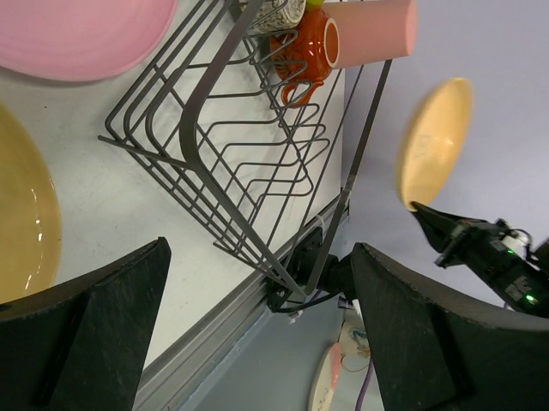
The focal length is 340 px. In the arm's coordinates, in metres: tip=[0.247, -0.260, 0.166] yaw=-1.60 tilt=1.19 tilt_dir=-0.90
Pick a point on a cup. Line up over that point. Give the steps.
Cup: pixel (315, 46)
Going straight down, the gripper lands at: (57, 206)
Offset right in the image: about 0.231 m
Offset up in the image: about 0.134 m
Image right, in the arm's axes = (cos(yaw), sin(yaw)) = (cos(-1.60), sin(-1.60)) = (-0.029, -1.000)
Image up, in the arm's axes = (-sin(yaw), cos(yaw)) = (1.000, -0.029)
Move = offset right * image right + offset up * image up = 0.231 * (-0.029, -1.000) + 0.134 * (1.000, -0.029) = (0.127, -0.235) m
New position = tip + move = (0.247, -0.260) + (0.127, -0.235) = (0.374, -0.495) m
Length of the move = sqrt(0.127^2 + (-0.235)^2) = 0.267 m
Lined up already (within 0.02 m)? 0.267 >= 0.02, so no
